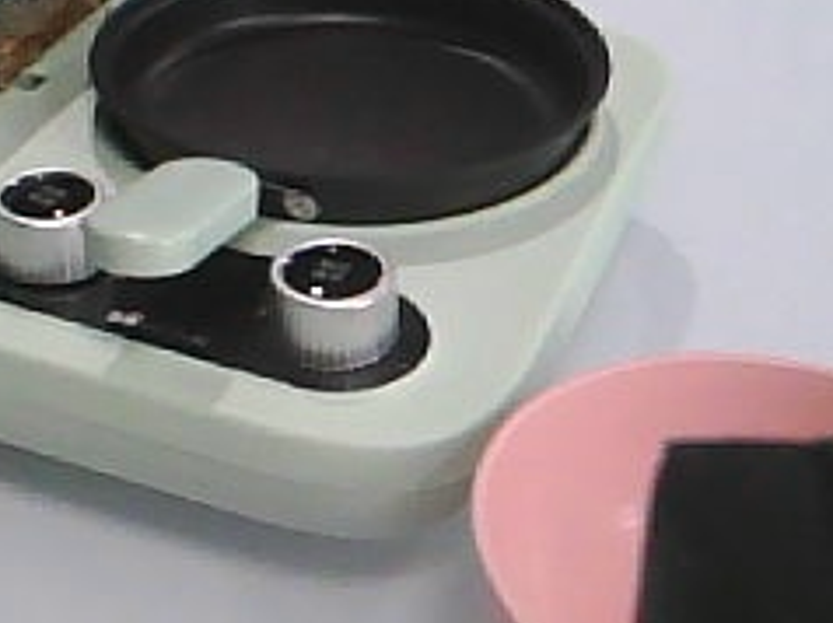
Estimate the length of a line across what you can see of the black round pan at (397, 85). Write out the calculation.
Physical span ≈ 15.5 cm
Edge pixels: (96, 85), (603, 85)
Apparent span = 603 - 96 = 507 px
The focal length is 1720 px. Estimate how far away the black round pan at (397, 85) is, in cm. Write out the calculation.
Depth = focal length * physical span / apparent span = 1720 * 15.5 / 507 = 52.6 cm
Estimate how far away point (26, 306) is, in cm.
45.6
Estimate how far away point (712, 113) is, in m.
0.669
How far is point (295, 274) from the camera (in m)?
0.434
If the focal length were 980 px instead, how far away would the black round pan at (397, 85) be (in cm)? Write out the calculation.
Depth = focal length * physical span / apparent span = 980 * 15.5 / 507 = 30.0 cm
